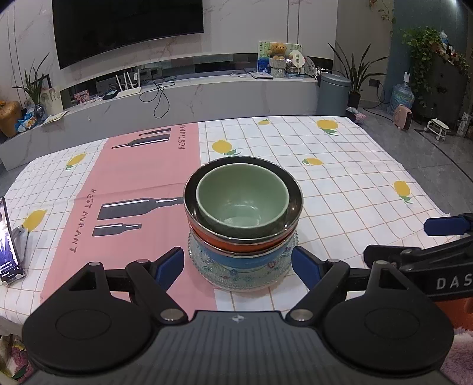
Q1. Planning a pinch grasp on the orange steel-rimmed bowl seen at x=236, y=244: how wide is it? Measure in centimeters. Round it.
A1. ~12 centimeters

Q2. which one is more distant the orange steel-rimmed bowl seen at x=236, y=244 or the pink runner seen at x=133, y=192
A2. the pink runner

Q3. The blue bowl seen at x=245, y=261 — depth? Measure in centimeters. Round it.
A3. ~22 centimeters

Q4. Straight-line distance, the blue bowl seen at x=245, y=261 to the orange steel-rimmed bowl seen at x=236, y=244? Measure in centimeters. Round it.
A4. ~3 centimeters

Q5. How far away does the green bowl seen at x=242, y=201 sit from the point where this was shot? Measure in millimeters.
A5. ~270 millimeters

